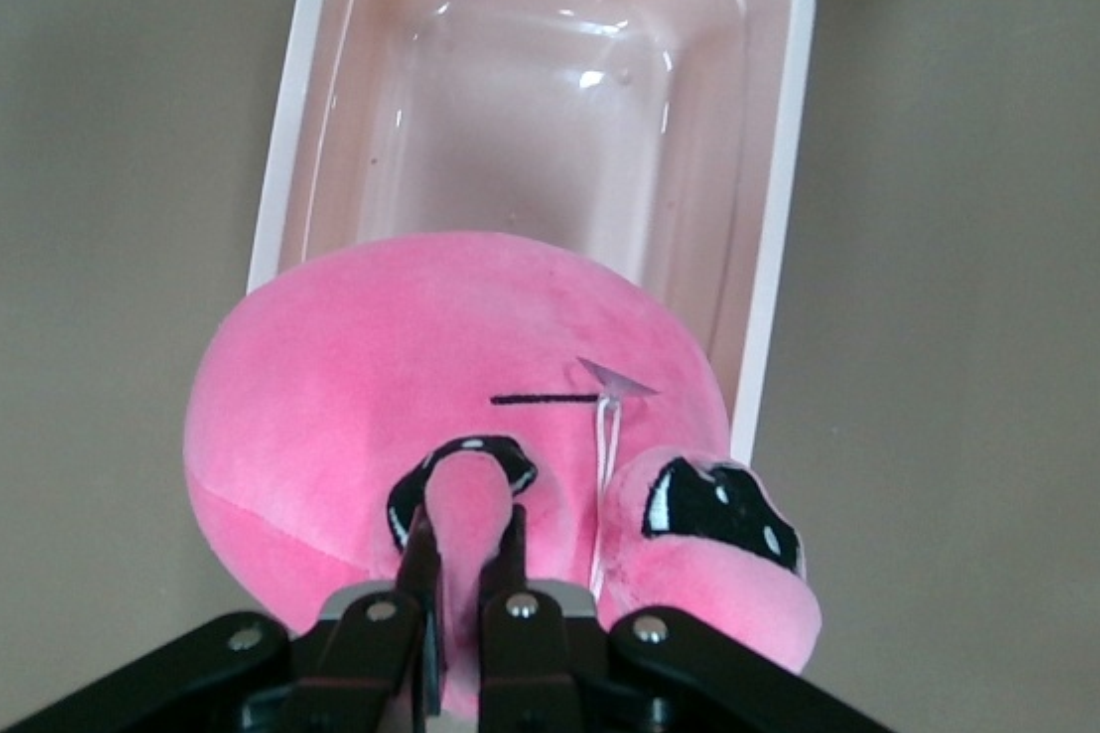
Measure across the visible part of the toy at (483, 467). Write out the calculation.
True span ≈ 14.2 cm
Edge pixels: (192, 506), (728, 436)
Span in pixels = √((728 - 192)² + (506 - 436)²) = 541 px
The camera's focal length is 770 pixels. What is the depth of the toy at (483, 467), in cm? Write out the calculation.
Distance from the camera = focal length × true span / span in pixels = 770 × 14.2 / 541 = 20.2 cm
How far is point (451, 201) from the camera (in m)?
0.475
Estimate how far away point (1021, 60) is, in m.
0.509
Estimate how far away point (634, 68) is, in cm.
48.1
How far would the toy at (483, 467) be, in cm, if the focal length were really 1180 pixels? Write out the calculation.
Distance from the camera = focal length × true span / span in pixels = 1180 × 14.2 / 541 = 31.0 cm
